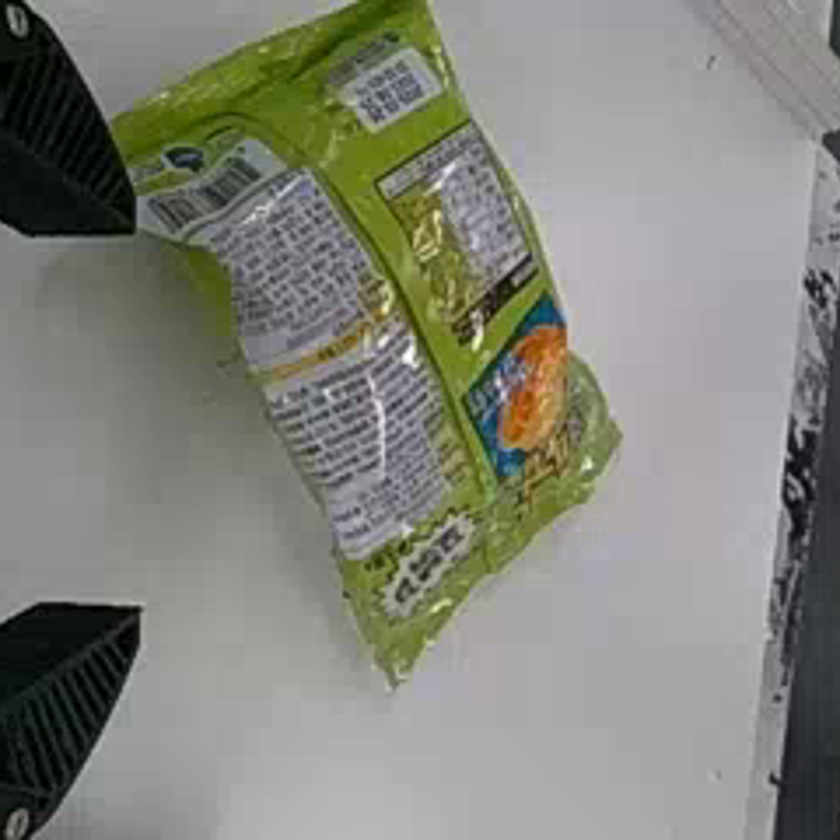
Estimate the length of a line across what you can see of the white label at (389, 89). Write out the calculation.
Real span ≈ 1.9 cm
Edge pixels: (374, 65), (404, 113)
Span in the image = √((404 - 374)² + (113 - 65)²) = 57 px
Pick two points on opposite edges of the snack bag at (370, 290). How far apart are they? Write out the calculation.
Real span ≈ 22.3 cm
Edge pixels: (249, 47), (506, 561)
Span in the image = √((506 - 249)² + (561 - 47)²) = 575 px
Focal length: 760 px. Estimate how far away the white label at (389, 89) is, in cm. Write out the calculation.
Depth = focal length × real span / span in the image = 760 × 1.9 / 57 = 25.3 cm
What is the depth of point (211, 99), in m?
0.257
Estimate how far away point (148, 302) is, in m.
0.274
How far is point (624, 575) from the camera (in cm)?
40.9
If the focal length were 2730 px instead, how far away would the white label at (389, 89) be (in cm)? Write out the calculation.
Depth = focal length × real span / span in the image = 2730 × 1.9 / 57 = 91.0 cm
